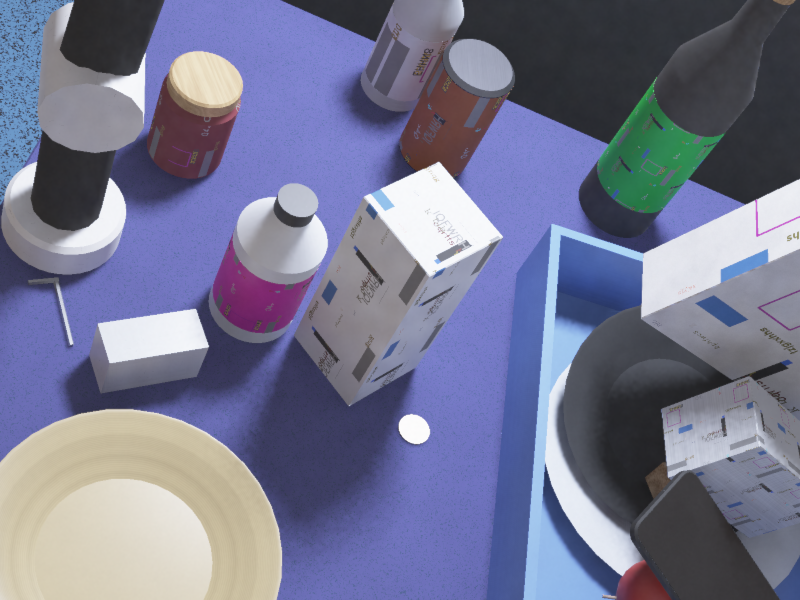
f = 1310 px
Along the camera's viewing axis, the hex key at (60, 305) is 0.989 metres out.
Seen from the camera, the can at (457, 106) lies further off than the box at (739, 453) by about 0.164 metres.
How much farther the point at (555, 190) is than the point at (215, 401) from the camera: 0.242 metres.
The distance between the lens and the block at (148, 350) is 0.945 metres.
The depth of the point at (606, 285) is 1.147 metres.
